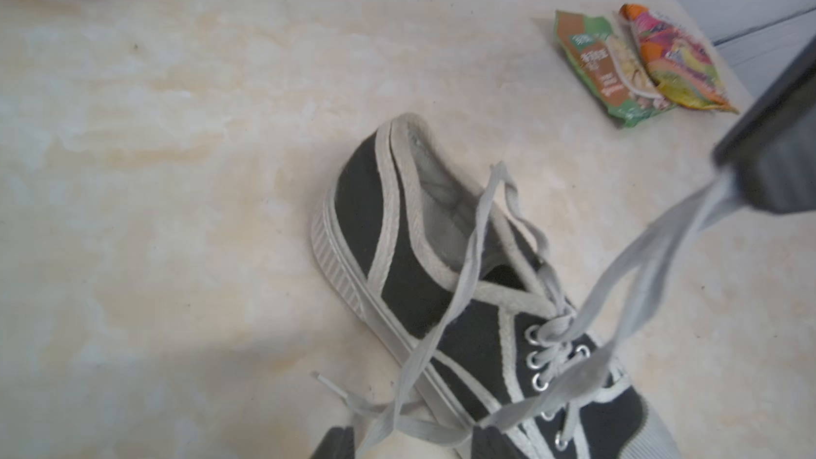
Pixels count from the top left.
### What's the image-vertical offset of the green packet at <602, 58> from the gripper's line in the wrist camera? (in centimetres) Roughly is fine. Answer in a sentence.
The up/down move of the end effector in its own frame that lines it up with the green packet at <602, 58> is 10 centimeters up.

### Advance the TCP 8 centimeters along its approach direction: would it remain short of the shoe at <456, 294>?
no

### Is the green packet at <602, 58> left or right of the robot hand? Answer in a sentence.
Relative to the end effector, the green packet at <602, 58> falls on the right.

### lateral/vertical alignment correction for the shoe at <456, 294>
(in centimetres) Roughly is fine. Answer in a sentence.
To line the gripper up with the shoe at <456, 294>, it should move 2 centimeters right and 2 centimeters up.

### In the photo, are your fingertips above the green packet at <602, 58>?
No.

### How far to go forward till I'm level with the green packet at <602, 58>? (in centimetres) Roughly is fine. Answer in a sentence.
The gripper's remaining advance to be level with the green packet at <602, 58> is 35 centimeters.

